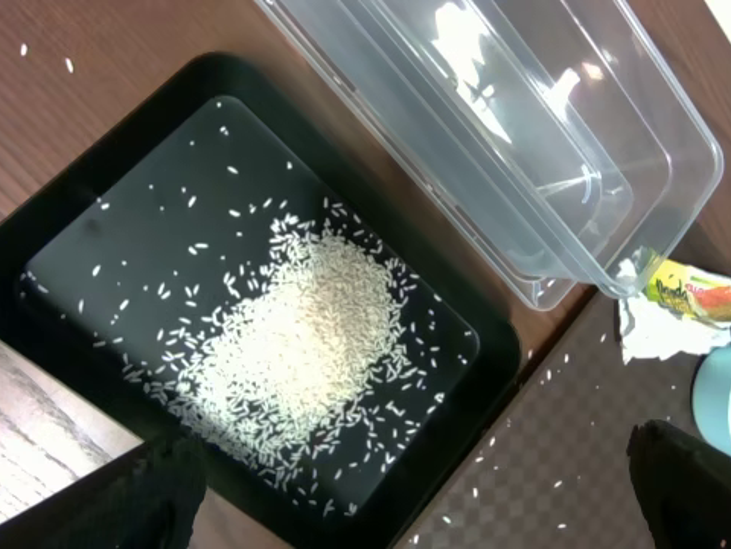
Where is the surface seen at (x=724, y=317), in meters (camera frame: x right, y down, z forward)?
(0.306, 0.037, 0.391)

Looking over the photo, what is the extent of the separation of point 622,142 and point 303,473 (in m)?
0.32

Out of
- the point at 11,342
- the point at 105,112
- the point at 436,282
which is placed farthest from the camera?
the point at 436,282

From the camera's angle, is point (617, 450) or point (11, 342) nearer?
point (11, 342)

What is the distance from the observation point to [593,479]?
38.4 centimetres

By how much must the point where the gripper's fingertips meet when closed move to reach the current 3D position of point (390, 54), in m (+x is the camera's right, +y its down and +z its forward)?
(0.005, -0.149, 0.164)

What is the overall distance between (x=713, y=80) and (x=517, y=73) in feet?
0.75

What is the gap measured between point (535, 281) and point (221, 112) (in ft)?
0.82

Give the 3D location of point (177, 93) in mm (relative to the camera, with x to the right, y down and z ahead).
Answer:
(-107, -104, 295)

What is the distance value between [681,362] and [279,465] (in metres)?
0.35

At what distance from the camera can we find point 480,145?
0.835 ft

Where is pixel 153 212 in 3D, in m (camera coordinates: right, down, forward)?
(-0.123, -0.036, 0.301)

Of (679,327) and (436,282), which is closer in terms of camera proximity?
(436,282)

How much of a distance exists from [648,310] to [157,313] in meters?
0.35

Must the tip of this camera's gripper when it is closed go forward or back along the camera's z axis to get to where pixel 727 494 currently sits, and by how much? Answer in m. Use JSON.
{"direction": "back", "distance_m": 0.035}

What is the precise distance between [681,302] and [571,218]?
11.7 cm

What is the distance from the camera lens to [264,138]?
0.32 m

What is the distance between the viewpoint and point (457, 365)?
35.4 cm

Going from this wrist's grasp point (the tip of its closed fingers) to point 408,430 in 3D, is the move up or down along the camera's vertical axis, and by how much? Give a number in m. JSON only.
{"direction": "down", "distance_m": 0.075}

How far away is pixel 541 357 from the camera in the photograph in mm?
375

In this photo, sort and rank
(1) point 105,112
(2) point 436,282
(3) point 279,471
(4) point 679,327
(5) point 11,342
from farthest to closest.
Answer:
(4) point 679,327
(2) point 436,282
(3) point 279,471
(1) point 105,112
(5) point 11,342

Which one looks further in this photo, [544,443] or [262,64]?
[544,443]

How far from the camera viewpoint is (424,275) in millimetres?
347

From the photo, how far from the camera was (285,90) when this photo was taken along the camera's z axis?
325 millimetres

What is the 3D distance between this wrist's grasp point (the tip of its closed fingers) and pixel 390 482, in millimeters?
266

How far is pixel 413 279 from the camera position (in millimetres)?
345

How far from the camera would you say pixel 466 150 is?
27.2cm
